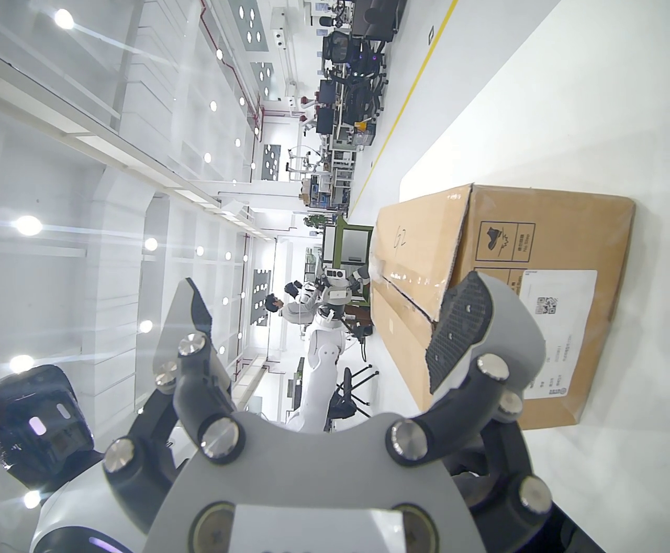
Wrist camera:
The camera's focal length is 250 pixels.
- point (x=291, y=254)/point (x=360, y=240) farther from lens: Point (x=291, y=254)
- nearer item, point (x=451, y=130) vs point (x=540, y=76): Point (x=540, y=76)
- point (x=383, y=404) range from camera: 262.9 cm
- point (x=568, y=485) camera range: 23.1 cm
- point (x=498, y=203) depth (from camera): 20.5 cm
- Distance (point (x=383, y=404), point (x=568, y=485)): 272.8 cm
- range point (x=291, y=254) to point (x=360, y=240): 433.0 cm
